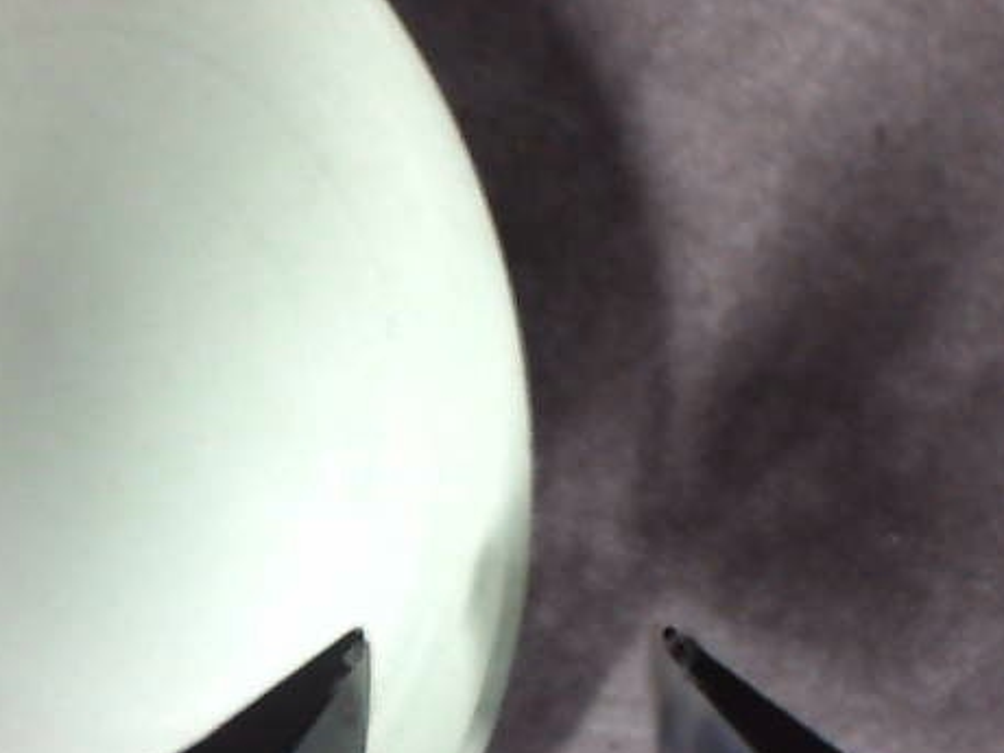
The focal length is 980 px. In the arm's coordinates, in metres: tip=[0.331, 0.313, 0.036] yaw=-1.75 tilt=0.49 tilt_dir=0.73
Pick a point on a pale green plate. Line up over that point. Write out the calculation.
Pale green plate: at (92, 380)
Spot straight below the gripper: (578, 620)
Error right in the image ≈ -0.091 m
Error up in the image ≈ 0.036 m
Image right, in the arm's axes = (cos(yaw), sin(yaw)) = (cos(-1.75), sin(-1.75)) = (-0.178, -0.984)
Image up, in the arm's axes = (-sin(yaw), cos(yaw)) = (0.984, -0.178)
Move = error right × image right + error up × image up = -0.091 × (-0.178, -0.984) + 0.036 × (0.984, -0.178) = (0.052, 0.083) m
Target = tip + move = (0.331, 0.313) + (0.052, 0.083) = (0.383, 0.396) m
Length of the move = √(0.052² + 0.083²) = 0.098 m
Lined up before the move (within 0.02 m)? 0.098 ≥ 0.02, so no
